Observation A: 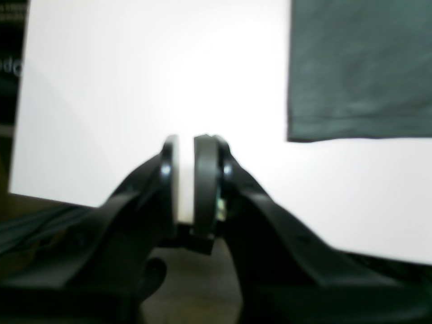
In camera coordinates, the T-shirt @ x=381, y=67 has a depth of 0.160 meters.
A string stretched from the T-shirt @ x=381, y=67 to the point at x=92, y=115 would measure 0.201 meters.
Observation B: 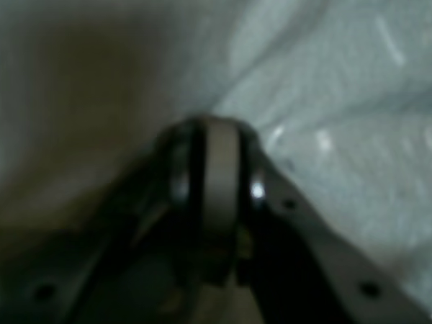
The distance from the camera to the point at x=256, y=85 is 0.123 meters.
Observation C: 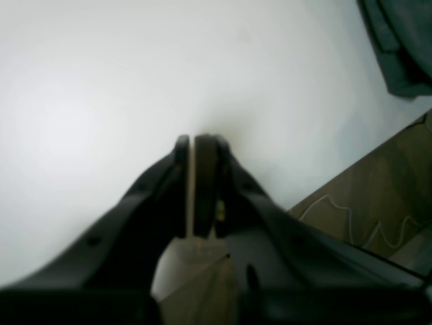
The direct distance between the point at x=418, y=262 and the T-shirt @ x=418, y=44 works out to 1.612 meters.
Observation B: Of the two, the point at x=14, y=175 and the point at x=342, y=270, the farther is the point at x=14, y=175.
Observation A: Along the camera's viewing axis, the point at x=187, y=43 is 0.177 meters out.
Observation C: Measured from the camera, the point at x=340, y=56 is 0.220 meters away.
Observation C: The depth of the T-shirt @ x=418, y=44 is 0.230 meters.
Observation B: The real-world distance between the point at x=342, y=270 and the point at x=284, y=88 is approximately 0.072 meters.
